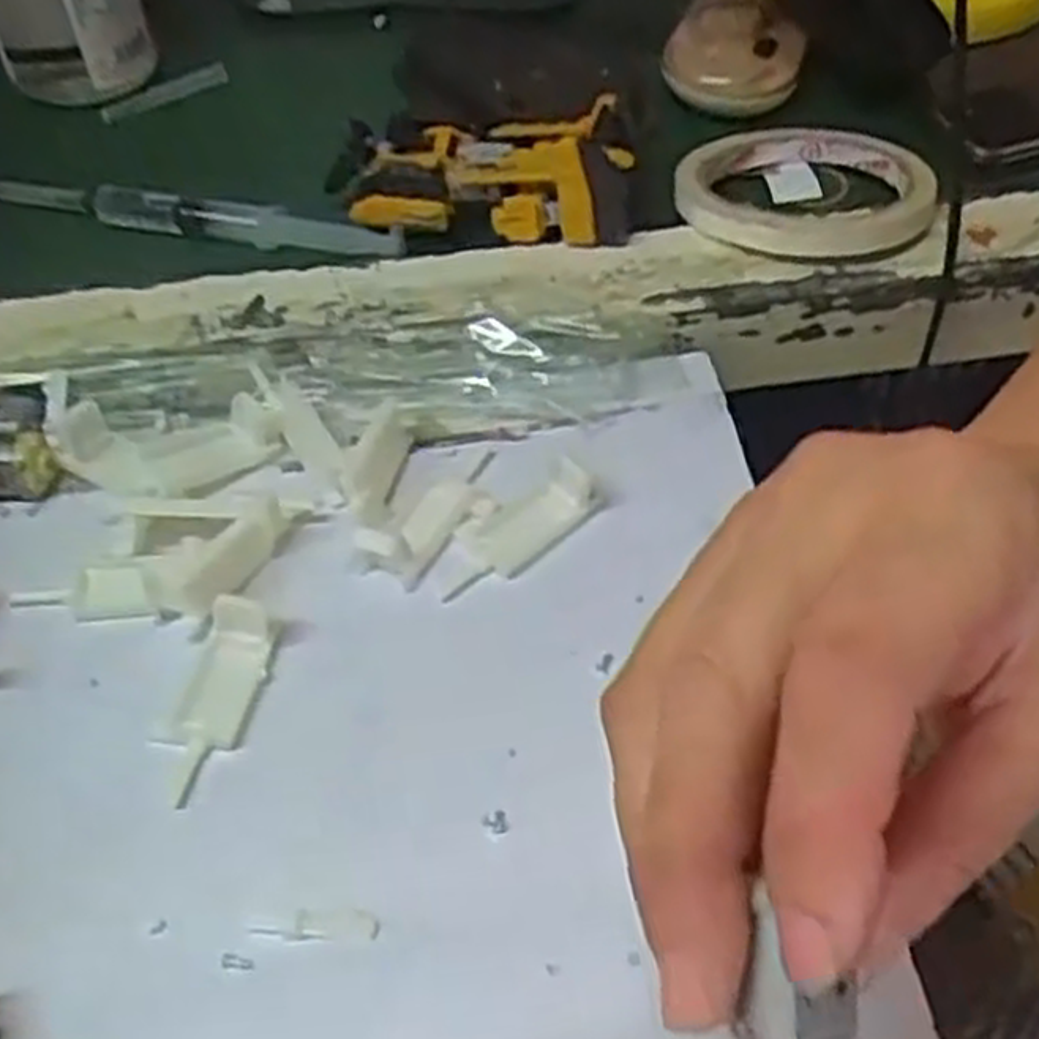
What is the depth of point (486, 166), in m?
0.460
